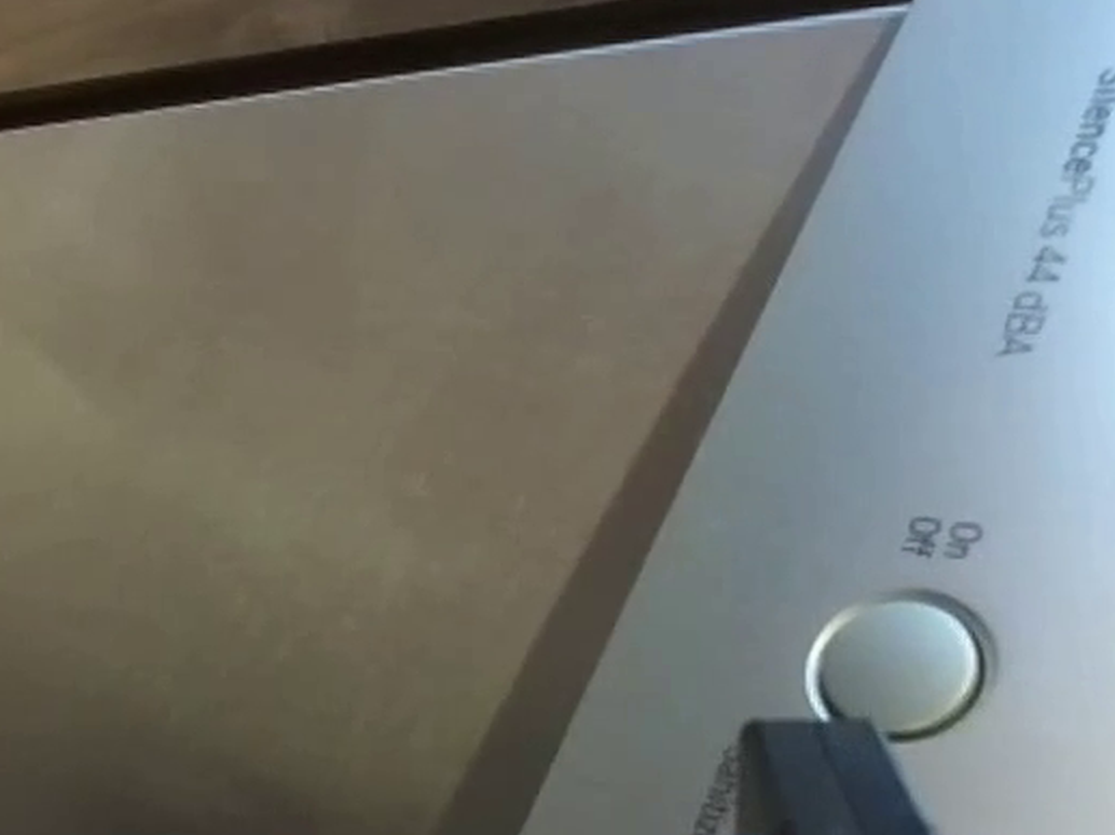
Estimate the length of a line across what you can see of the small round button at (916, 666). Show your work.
Real span ~ 2.3 cm
Opposite edges: (811, 666), (986, 666)
Apparent span = 986 - 811 = 175 px
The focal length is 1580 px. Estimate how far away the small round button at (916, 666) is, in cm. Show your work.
Depth = focal length * real span / apparent span = 1580 * 2.3 / 175 = 20.8 cm
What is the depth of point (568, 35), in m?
0.342
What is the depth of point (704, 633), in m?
0.232
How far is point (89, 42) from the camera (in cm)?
43.9
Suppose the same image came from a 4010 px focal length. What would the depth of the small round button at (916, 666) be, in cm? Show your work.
Depth = focal length * real span / apparent span = 4010 * 2.3 / 175 = 52.7 cm
